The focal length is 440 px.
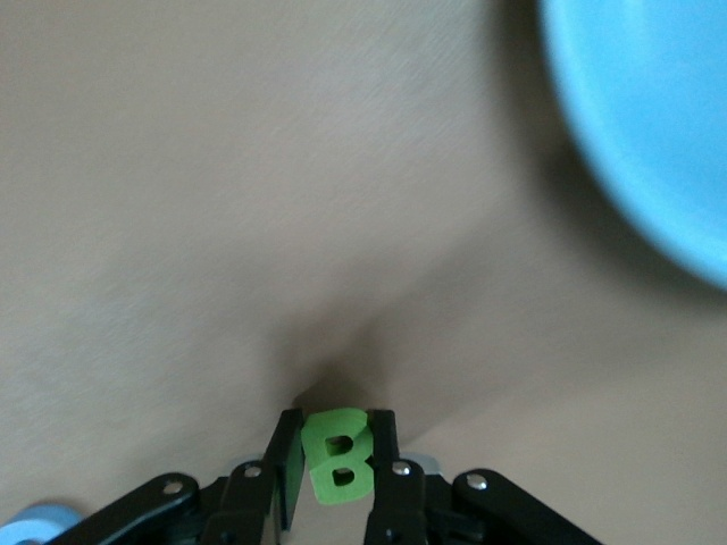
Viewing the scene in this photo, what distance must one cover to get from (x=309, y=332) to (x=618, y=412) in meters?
0.121

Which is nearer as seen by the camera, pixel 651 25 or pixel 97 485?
pixel 651 25

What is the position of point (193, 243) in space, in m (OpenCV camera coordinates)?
(-0.059, -0.011, 0.150)

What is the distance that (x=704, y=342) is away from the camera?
16.1 centimetres

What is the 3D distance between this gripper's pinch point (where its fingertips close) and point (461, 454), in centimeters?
4.8

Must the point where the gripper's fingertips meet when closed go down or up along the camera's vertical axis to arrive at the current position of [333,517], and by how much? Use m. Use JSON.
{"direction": "down", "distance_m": 0.034}

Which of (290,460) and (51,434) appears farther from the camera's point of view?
(51,434)

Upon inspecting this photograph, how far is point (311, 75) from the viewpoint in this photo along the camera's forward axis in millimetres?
143

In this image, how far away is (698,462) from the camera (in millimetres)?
171

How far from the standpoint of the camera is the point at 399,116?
0.477ft

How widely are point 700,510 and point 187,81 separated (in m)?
0.250

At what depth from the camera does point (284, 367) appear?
0.519ft

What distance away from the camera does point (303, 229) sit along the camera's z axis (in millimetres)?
151

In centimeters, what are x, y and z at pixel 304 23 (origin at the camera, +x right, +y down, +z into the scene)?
(-2.0, -8.1, 14.0)

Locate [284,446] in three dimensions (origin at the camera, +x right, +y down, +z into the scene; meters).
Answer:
(-0.025, 0.052, 0.132)

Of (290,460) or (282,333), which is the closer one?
(290,460)

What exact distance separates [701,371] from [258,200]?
0.174 m

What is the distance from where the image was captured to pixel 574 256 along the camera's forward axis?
0.154 meters

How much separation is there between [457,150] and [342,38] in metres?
0.052

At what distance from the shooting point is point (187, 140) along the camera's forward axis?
144mm

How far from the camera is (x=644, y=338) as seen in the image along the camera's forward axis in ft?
0.526

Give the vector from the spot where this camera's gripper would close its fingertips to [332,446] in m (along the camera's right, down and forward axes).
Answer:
(-0.001, -0.001, -0.014)

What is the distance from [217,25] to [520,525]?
0.532ft

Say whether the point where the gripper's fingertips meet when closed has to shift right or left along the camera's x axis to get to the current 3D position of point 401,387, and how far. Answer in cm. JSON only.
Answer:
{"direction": "right", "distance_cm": 2.4}

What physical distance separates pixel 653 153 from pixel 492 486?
11.3cm
